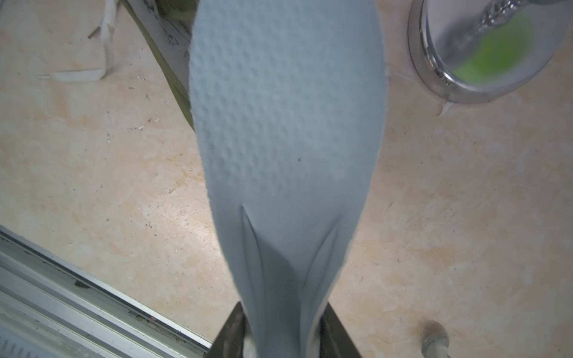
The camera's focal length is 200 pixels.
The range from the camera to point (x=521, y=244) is 24 cm.
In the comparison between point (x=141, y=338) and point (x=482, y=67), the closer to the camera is point (x=482, y=67).
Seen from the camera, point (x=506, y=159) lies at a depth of 23 cm.
